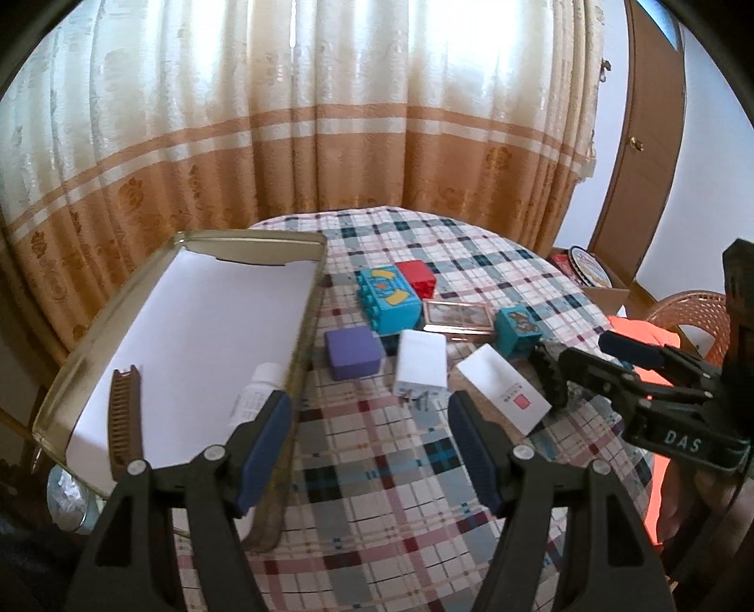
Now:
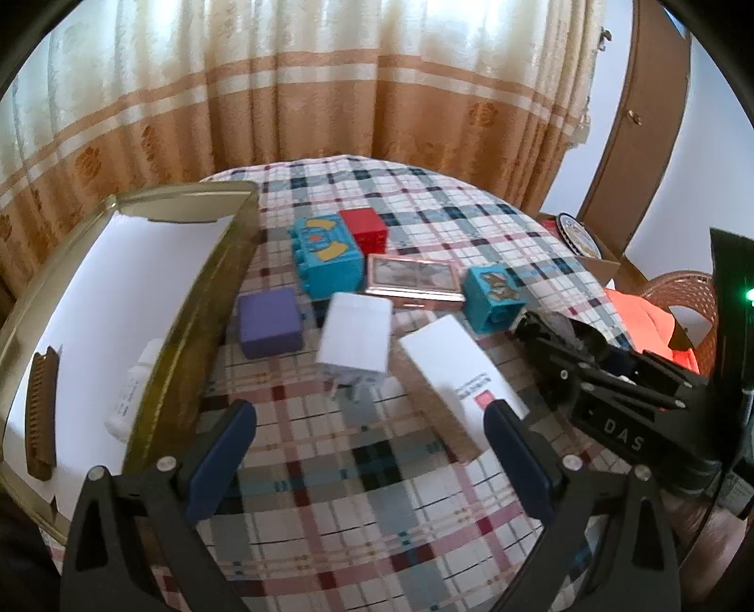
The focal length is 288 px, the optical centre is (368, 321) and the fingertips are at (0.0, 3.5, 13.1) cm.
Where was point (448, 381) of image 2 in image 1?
[495, 391]
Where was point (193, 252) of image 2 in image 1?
[268, 291]
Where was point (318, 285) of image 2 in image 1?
[388, 324]
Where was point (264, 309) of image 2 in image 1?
[348, 342]
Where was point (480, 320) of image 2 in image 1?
[508, 348]
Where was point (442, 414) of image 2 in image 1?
[491, 415]
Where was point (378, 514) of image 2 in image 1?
[445, 491]
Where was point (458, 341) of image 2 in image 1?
[499, 363]
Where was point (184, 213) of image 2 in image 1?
[254, 256]
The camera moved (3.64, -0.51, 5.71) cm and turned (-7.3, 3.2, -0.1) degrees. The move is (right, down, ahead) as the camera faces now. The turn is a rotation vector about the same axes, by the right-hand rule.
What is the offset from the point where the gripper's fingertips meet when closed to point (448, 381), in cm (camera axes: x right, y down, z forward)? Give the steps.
In image 1: (495, 391)
Lens distortion: too large to triangulate
Depth ~ 14.3 cm
Right of the camera ~ 4.1 cm
Down from the camera ~ 3.1 cm
From the fingertips = (right, down, depth) - fingertips = (4.1, 3.1, 14.3) - (0.0, 3.5, 13.1) = (4.1, -0.4, 1.2) cm
Between the fingers? maybe
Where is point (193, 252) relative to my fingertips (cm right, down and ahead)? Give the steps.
In image 1: (268, 291)
Lens distortion: too large to triangulate
Depth ~ 21.7 cm
Right of the camera ~ -15.6 cm
Down from the camera ~ -6.2 cm
From the fingertips = (right, down, depth) - fingertips = (-15.6, -6.2, 21.7) - (0.0, 3.5, 13.1) = (-15.6, -9.7, 8.6) cm
Between the fingers? no
